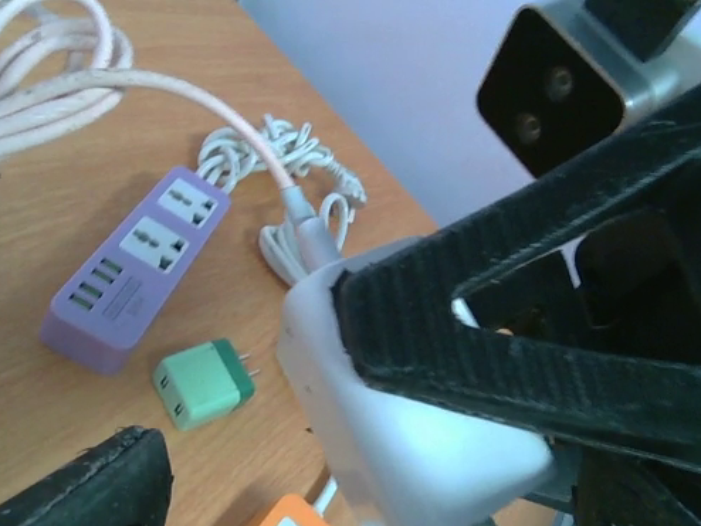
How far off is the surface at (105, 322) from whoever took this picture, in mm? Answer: approximately 300 mm
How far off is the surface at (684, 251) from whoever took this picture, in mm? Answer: approximately 89 mm
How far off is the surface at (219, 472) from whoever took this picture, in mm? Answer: approximately 316 mm
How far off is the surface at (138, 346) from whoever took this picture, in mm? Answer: approximately 336 mm
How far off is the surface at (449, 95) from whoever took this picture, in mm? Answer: approximately 625 mm
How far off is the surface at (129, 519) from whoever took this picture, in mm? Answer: approximately 83 mm
